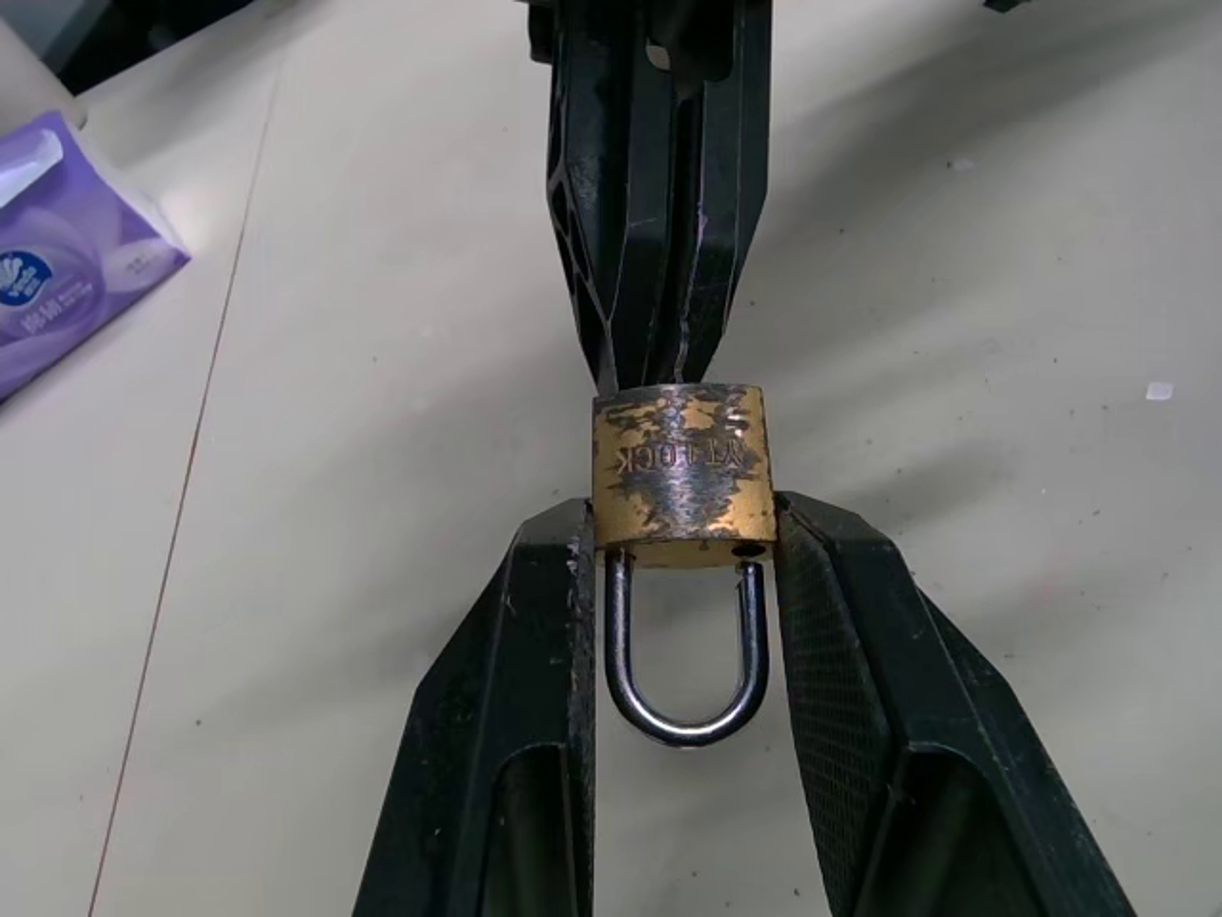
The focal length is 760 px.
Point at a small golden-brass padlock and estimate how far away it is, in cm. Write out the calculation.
Location: (680, 449)
Edge pixels: (685, 384), (685, 566)
Size in pixels = 566 - 384 = 182 px
True size ≈ 2.4 cm
Distance from the camera = focal length · true size / size in pixels = 760 · 2.4 / 182 = 10.0 cm
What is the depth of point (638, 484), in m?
0.095
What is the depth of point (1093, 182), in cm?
19.6
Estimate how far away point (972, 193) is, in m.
0.207
